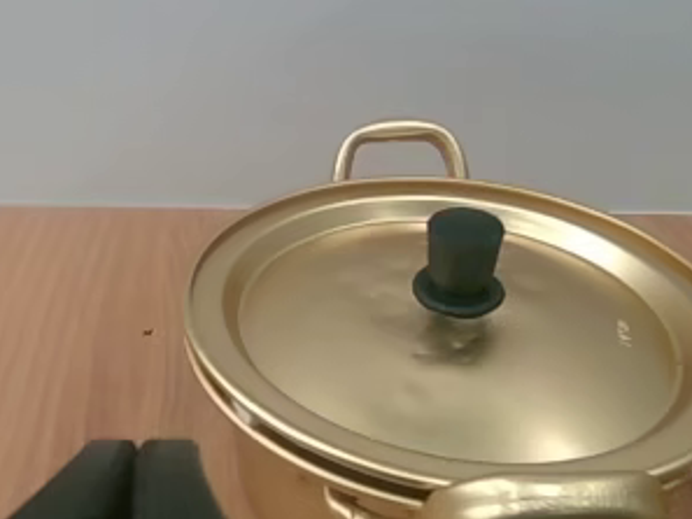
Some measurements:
Depth of the point at 648,36 from the viewer? 46.0 cm
Going by depth from the camera, is the point at 502,389 the nearer one relative to the point at 1,17? yes
Checking: how far is the point at 1,17 from the point at 406,499? 32.7 cm
Of the point at 406,499 and the point at 660,406, is the latter farther from the camera? yes
How far from the camera would you say the point at 553,129 is? 48.4 cm
Is it more than 36 cm from the camera to the point at 686,406? no
